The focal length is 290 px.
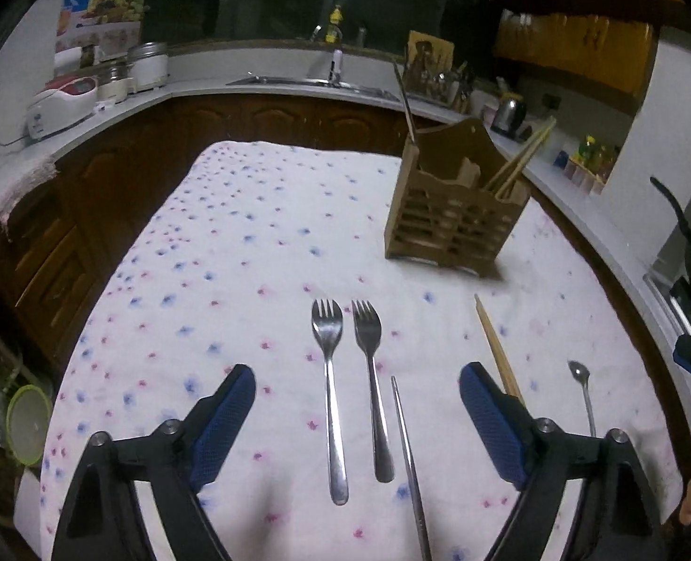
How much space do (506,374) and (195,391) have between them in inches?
11.17

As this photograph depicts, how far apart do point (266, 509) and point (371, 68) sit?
198.1 centimetres

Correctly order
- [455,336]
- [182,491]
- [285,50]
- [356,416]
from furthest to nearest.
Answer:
[285,50] > [455,336] > [356,416] > [182,491]

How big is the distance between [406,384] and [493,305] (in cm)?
16.5

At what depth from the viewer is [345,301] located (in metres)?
0.293

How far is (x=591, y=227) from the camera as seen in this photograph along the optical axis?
0.513 metres

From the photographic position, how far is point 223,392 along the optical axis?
0.085m

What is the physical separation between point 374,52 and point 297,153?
149.6 centimetres

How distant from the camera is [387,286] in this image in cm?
31.9

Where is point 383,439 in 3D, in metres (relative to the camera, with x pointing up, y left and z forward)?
(-0.121, -0.028, 0.200)

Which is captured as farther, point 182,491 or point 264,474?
point 264,474

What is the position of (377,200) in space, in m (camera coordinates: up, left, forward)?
(0.126, -0.050, 0.453)

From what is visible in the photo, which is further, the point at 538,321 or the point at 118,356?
the point at 538,321

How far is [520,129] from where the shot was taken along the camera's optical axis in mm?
1262

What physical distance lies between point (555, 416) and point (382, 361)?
0.198 metres

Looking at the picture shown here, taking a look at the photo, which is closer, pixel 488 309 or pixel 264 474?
pixel 264 474

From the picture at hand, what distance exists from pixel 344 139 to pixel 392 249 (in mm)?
1006

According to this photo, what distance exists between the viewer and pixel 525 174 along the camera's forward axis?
77.4 cm

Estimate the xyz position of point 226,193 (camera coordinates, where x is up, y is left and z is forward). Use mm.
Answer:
(131, 180, 405)

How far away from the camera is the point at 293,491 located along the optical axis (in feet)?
0.530

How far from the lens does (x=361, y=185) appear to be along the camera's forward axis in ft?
1.581

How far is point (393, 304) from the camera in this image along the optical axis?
30.2 centimetres

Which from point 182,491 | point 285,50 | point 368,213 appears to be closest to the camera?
point 182,491
